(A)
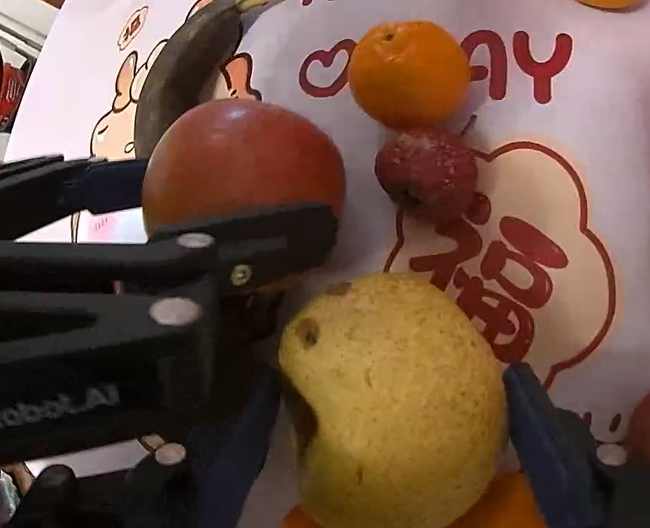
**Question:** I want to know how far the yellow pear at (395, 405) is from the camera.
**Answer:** 8.1 cm

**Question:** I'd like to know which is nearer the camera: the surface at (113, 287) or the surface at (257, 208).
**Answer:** The surface at (113, 287)

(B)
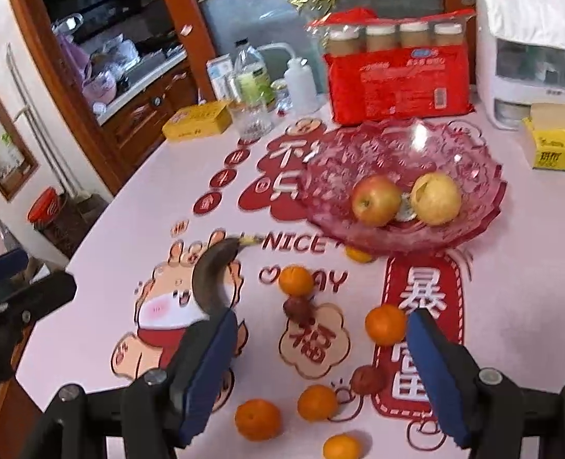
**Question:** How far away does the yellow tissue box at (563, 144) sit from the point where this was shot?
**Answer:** 34.5 cm

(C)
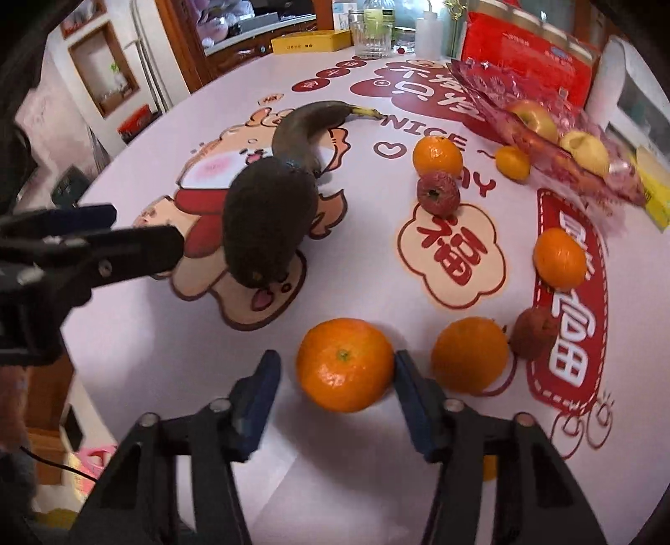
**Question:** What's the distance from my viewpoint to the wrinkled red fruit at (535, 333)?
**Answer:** 10.6 cm

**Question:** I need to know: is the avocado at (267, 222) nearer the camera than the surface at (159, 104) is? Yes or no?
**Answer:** Yes

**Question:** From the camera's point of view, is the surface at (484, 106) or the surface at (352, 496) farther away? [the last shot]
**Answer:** The surface at (484, 106)

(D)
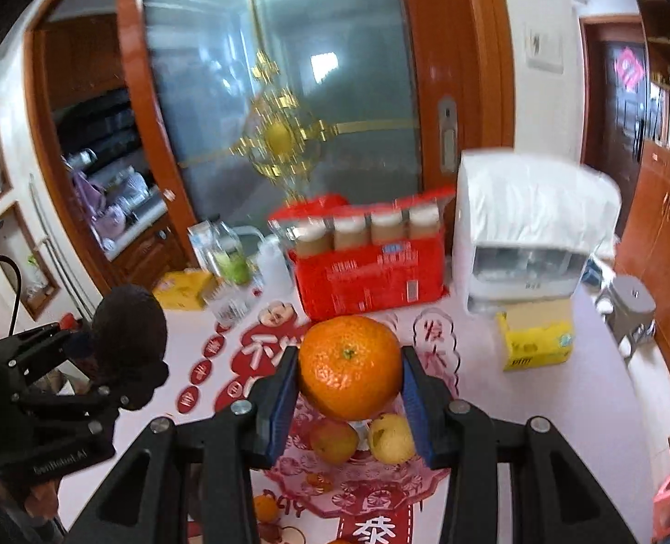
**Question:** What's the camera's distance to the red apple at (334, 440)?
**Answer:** 30.4 cm

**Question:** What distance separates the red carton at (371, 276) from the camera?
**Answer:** 49.3 cm

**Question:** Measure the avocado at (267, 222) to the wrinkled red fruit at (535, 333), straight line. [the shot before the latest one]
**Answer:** 15.4 cm

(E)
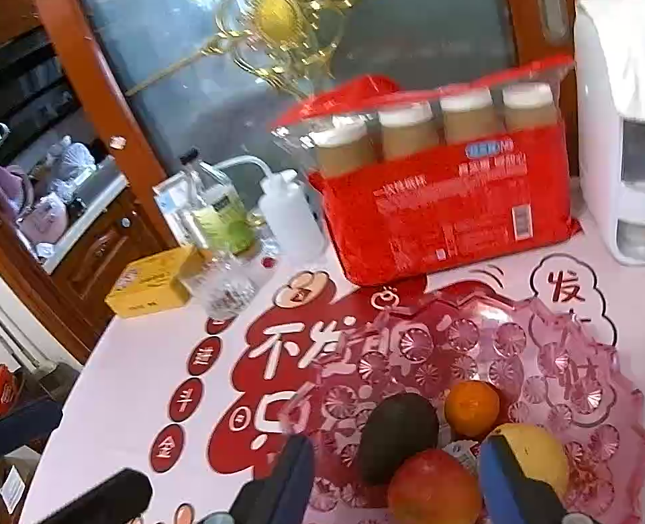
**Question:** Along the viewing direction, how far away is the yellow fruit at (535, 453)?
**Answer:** 20.8 cm

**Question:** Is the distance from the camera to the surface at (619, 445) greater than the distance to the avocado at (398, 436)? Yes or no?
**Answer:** No

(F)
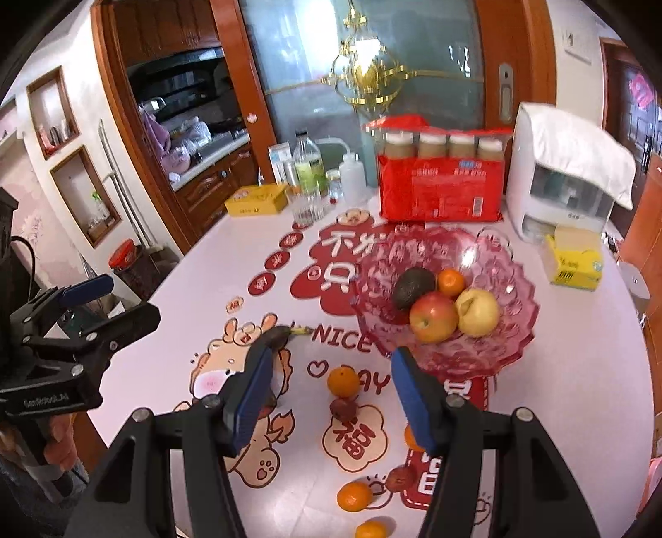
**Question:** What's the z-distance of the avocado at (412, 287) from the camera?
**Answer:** 34.3 cm

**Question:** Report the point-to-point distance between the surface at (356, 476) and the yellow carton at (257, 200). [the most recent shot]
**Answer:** 65.3 cm

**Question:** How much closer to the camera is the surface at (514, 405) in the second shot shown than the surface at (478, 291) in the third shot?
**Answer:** 9.1 cm

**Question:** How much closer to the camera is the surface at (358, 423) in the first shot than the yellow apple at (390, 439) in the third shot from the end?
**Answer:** 20.6 cm

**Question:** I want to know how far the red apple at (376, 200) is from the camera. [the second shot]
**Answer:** 37.3 cm

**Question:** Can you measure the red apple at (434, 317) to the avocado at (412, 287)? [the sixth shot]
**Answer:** 5.9 cm

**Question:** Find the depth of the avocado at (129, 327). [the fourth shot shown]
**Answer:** 12.8 cm

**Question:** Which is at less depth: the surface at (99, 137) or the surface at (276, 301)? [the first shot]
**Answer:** The surface at (276, 301)

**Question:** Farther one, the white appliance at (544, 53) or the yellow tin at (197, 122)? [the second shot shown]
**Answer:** The yellow tin

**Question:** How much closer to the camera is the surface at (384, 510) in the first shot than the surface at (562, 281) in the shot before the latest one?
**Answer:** 30.7 cm

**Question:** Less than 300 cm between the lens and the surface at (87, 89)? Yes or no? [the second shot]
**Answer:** Yes

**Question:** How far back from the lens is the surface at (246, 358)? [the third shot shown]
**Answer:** 13.8 cm

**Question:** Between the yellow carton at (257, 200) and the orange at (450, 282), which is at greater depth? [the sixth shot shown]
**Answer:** The yellow carton

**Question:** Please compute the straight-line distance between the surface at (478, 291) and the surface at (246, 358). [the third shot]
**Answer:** 14.7 cm

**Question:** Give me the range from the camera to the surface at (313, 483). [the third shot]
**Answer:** 10.7 cm

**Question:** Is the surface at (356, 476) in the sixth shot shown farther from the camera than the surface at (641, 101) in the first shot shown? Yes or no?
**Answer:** Yes

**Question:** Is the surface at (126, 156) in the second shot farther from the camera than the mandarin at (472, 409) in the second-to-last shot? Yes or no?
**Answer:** Yes

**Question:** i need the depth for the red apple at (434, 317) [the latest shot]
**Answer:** 30.1 cm

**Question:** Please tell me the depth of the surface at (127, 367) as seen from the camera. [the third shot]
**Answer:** 13.9 cm

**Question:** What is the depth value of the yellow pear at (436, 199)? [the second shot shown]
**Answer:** 34.2 cm

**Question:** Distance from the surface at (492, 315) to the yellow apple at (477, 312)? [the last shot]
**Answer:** 2.1 cm

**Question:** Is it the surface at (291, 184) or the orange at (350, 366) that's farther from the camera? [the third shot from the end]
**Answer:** The surface at (291, 184)

